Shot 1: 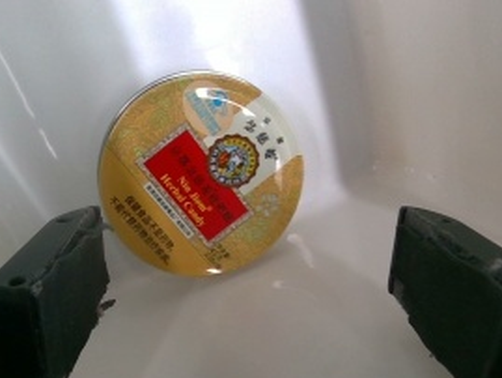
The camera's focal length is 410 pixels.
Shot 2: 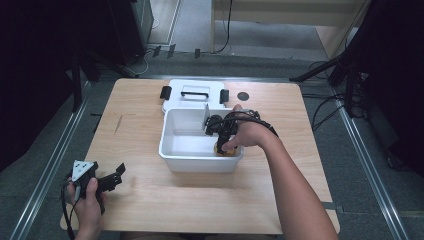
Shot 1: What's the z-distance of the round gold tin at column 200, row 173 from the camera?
13.3cm
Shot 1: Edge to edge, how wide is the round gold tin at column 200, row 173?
6.7cm
